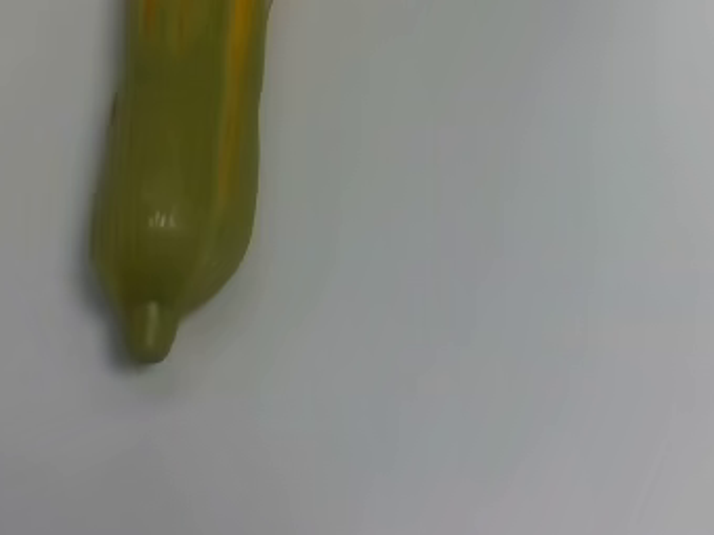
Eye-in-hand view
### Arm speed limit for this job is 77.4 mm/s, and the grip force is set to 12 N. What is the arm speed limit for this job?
77.4 mm/s

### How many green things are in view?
One

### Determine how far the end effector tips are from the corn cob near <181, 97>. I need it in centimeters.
27.3 cm

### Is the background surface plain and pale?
Yes, plain and pale

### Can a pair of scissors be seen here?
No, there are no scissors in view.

